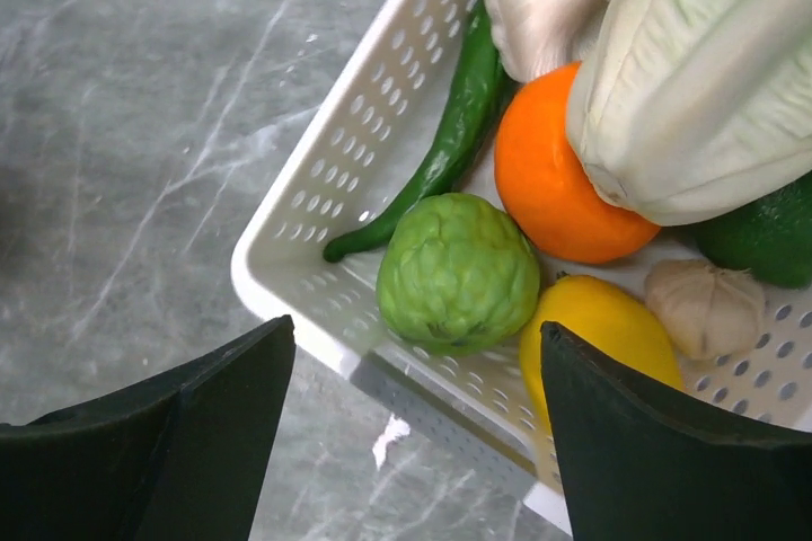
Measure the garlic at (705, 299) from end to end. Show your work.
True span ≈ 4.3 cm
Endpoints: (705, 260), (705, 360)
Apparent span = 360 - 260 = 100 px
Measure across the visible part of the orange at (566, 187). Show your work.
True span ≈ 7.9 cm
Endpoints: (520, 90), (603, 262)
Apparent span = √((603 - 520)² + (262 - 90)²) = 191 px
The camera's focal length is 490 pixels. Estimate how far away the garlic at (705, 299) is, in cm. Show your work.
Depth = focal length · true span / apparent span = 490 · 4.3 / 100 = 21.1 cm
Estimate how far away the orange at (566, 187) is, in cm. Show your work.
Depth = focal length · true span / apparent span = 490 · 7.9 / 191 = 20.3 cm
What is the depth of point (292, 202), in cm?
19.5
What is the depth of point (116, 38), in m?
0.278
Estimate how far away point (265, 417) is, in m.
0.125
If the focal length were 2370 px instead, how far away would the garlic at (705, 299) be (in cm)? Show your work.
Depth = focal length · true span / apparent span = 2370 · 4.3 / 100 = 101.9 cm
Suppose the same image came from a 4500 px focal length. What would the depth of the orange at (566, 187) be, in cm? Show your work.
Depth = focal length · true span / apparent span = 4500 · 7.9 / 191 = 186.1 cm
